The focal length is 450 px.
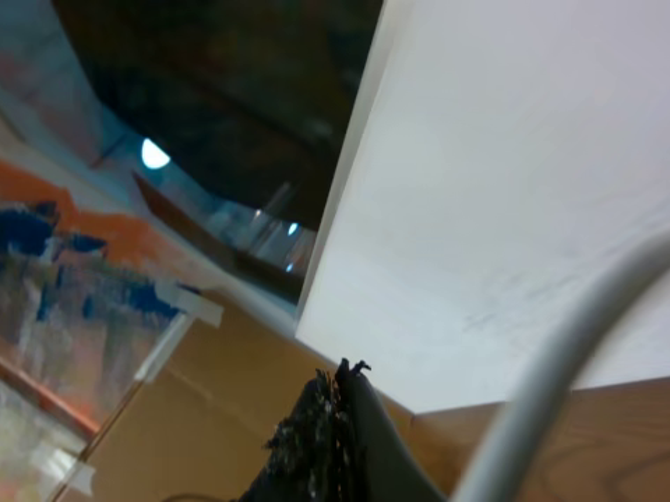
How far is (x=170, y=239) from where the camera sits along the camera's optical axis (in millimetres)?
1198

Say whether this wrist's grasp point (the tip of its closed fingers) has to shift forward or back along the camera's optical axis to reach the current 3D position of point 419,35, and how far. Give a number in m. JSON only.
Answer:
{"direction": "forward", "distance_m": 0.183}

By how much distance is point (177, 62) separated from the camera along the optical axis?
4.626 ft

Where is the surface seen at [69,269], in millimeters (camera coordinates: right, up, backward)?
(-678, -48, -1129)

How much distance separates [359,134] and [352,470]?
34.8cm

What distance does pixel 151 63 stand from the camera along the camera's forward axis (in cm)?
140.3

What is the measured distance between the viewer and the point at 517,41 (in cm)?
24.9

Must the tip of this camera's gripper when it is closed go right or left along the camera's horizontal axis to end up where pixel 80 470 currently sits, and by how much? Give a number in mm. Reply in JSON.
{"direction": "left", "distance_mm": 555}

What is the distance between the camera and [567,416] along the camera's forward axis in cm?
53.0

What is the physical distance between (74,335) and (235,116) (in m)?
0.76

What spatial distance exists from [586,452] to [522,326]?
0.451 feet

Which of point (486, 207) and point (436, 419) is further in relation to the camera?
point (436, 419)

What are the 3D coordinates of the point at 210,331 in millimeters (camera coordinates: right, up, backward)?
(-312, -200, -1122)

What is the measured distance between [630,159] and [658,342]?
20.7 centimetres

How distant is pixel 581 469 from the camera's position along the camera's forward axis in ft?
1.51

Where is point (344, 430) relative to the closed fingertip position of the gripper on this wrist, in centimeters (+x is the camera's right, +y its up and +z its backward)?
(0.4, 0.5, 2.1)

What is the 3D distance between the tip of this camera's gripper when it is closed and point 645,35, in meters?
0.24

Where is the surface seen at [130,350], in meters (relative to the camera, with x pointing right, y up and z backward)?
(-0.495, -0.241, -1.078)

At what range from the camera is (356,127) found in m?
0.38

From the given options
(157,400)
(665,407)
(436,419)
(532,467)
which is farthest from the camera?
(157,400)

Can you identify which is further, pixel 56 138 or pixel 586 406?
pixel 56 138

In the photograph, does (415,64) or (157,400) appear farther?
(157,400)

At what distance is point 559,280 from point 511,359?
20.6 centimetres

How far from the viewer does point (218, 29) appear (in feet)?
4.77

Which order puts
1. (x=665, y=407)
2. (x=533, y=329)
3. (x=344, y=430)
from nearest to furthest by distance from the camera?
(x=344, y=430)
(x=665, y=407)
(x=533, y=329)

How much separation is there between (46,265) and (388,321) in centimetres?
92.3

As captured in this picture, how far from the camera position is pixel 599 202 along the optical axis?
308 mm
